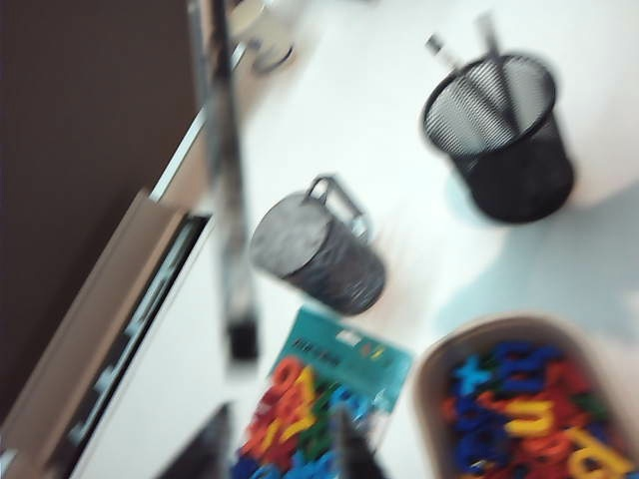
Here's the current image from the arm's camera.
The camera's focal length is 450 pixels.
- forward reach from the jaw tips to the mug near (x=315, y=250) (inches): 8.7
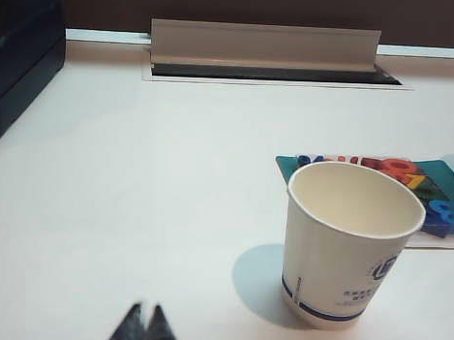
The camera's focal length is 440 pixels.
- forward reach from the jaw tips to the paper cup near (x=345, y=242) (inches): 4.4
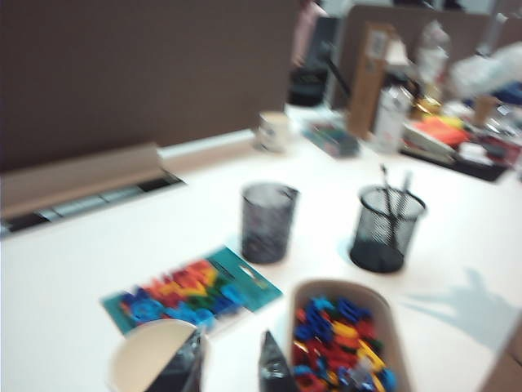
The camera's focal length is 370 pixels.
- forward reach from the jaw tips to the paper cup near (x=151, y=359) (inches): 5.6
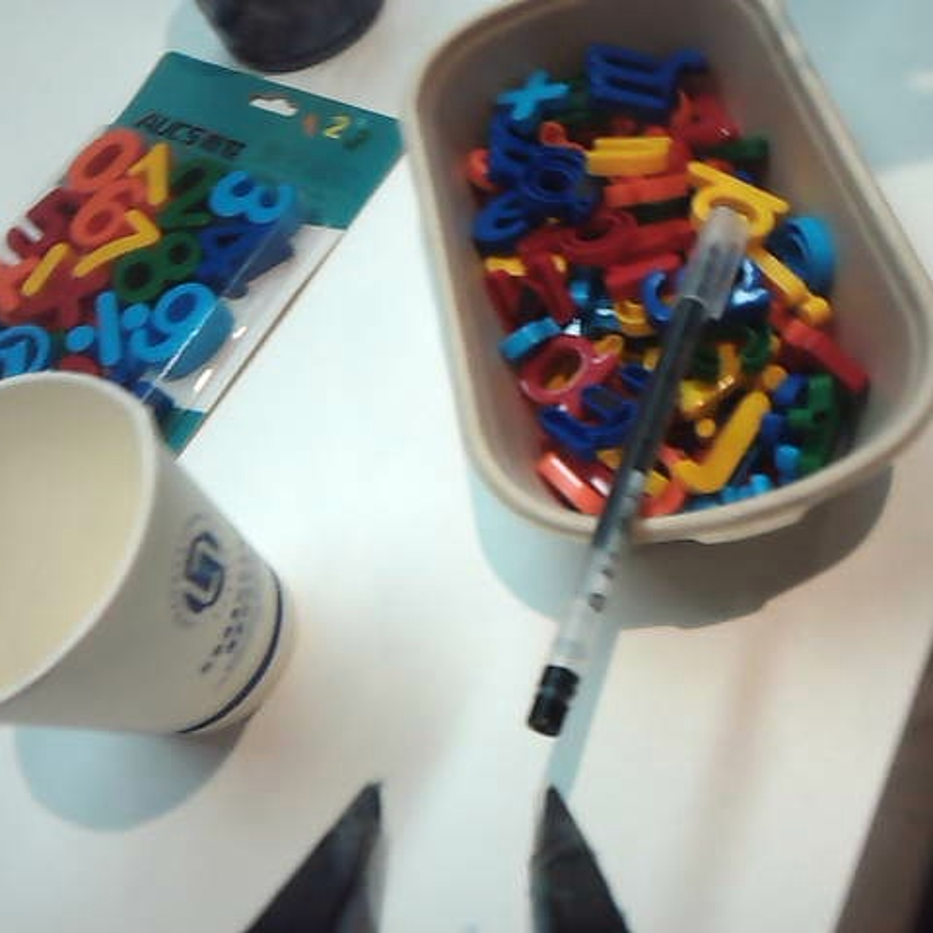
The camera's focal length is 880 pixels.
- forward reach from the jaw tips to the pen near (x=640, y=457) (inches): 4.1
